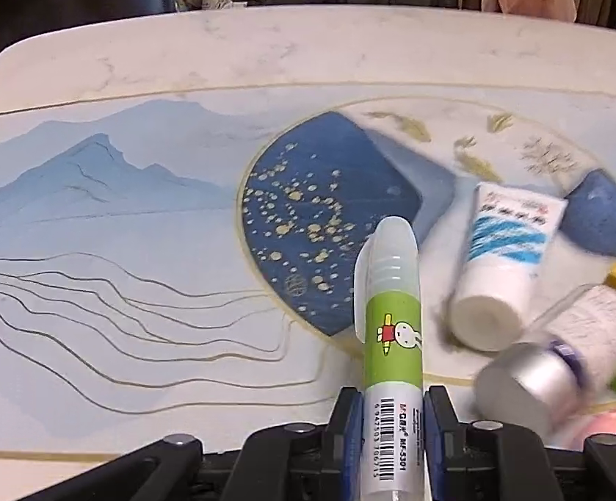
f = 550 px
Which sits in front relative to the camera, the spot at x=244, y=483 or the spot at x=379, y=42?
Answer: That's the spot at x=244, y=483.
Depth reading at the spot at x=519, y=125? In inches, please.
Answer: About 15.0 inches from the camera.
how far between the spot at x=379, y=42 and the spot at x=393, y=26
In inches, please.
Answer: Roughly 2.0 inches in a straight line.
